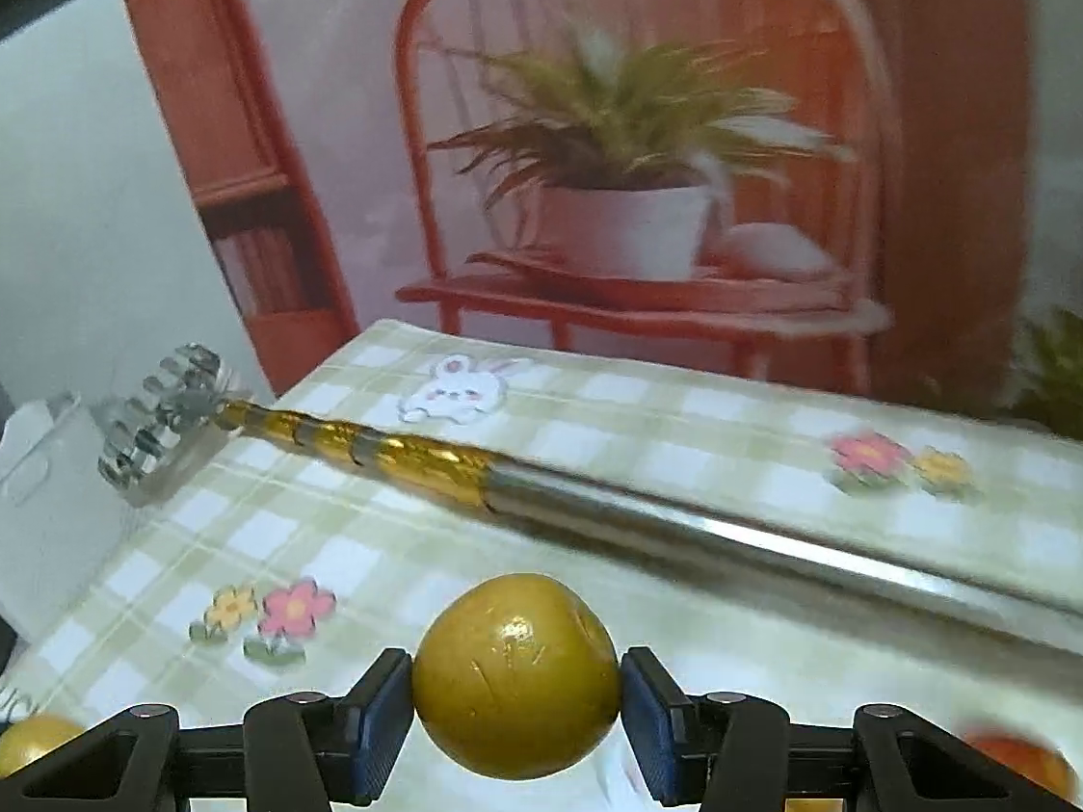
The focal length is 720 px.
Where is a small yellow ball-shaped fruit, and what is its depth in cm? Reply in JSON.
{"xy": [515, 677], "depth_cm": 12.4}
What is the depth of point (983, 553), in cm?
28.1
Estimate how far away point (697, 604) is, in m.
0.297
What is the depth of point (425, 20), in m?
0.497
